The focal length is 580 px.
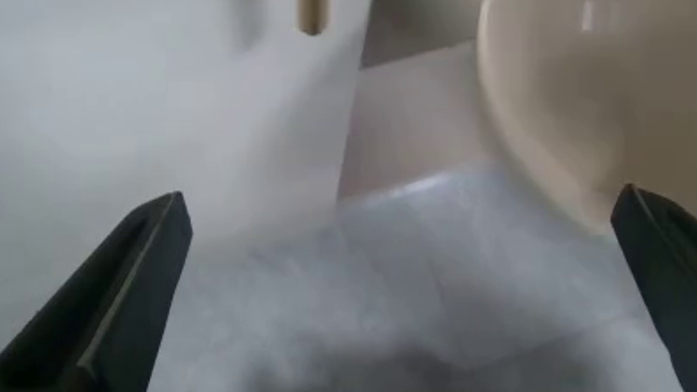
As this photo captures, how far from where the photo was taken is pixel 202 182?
405 mm

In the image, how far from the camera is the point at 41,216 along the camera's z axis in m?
0.359

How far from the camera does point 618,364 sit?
2.422ft

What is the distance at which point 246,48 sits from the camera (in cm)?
26.5

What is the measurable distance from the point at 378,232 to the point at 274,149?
37.6 cm

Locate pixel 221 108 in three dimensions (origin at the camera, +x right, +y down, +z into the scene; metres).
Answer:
(-0.067, -0.046, 0.312)

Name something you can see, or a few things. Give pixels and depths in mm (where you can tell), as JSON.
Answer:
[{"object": "cream bowl", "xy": [646, 89]}, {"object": "white door", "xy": [29, 89], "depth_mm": 235}]

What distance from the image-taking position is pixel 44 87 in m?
0.238

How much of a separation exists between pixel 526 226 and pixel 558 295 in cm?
10.1

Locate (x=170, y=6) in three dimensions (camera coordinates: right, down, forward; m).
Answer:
(-0.066, -0.070, 0.219)

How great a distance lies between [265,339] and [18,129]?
1.606ft

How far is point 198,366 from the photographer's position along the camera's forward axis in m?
0.686

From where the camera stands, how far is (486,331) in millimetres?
732

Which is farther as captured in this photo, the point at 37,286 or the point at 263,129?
the point at 37,286

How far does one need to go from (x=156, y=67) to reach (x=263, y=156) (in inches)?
5.89

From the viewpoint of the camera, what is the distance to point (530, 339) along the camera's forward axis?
2.411ft

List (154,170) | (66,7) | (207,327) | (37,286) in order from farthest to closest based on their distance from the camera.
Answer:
(207,327)
(37,286)
(154,170)
(66,7)
